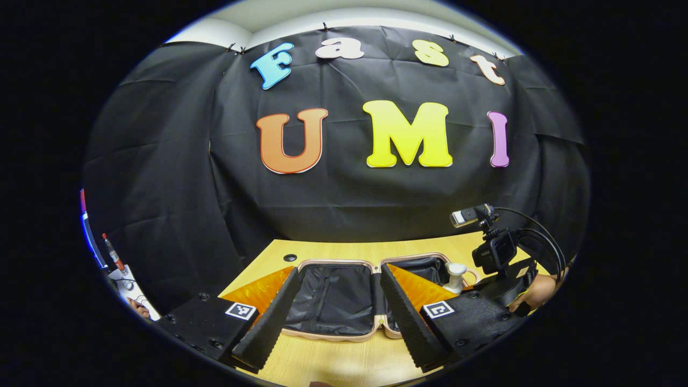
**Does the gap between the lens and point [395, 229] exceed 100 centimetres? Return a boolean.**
false

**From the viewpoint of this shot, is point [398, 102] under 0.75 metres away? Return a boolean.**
true

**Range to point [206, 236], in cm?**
52.1 centimetres or so.

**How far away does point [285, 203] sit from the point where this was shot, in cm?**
The camera is 65.4 centimetres from point [285, 203].

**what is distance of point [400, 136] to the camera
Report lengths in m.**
Roughly 0.553 metres.

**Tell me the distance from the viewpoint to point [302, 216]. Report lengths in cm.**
That's 66.2 centimetres.

